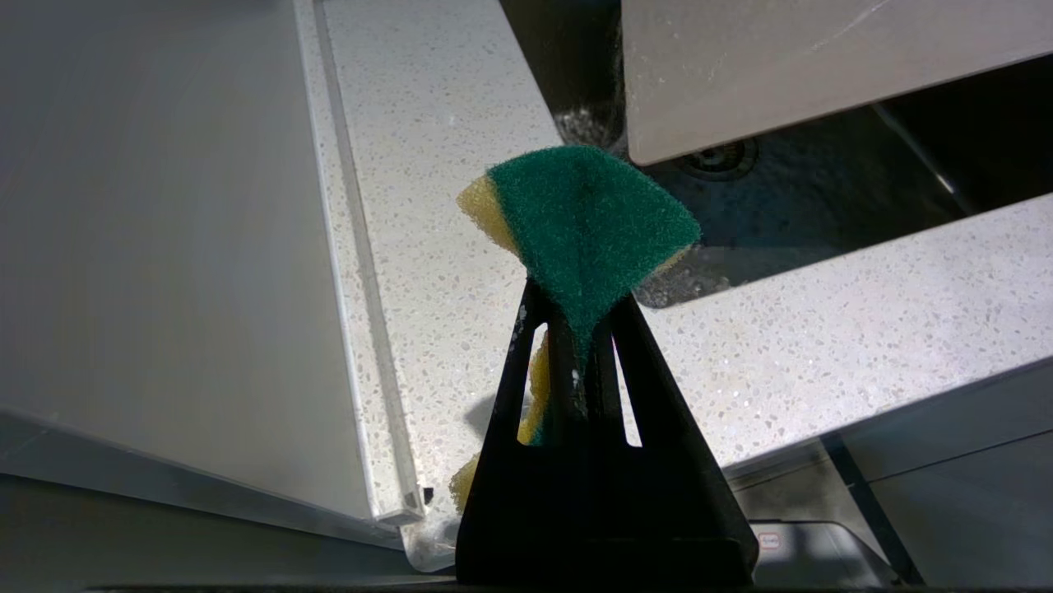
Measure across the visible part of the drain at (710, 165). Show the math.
Physical size ≈ 9.8 cm
Opposite edges: (685, 172), (757, 155)
Apparent size = √((757 - 685)² + (172 - 155)²) = 74 px
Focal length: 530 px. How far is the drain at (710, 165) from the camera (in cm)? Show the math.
Depth = focal length × physical size / apparent size = 530 × 9.8 / 74 = 70.2 cm
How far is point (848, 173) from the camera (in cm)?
66.0
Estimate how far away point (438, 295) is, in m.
0.342
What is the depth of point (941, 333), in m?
0.312
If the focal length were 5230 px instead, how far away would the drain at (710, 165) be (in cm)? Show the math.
Depth = focal length × physical size / apparent size = 5230 × 9.8 / 74 = 692.6 cm
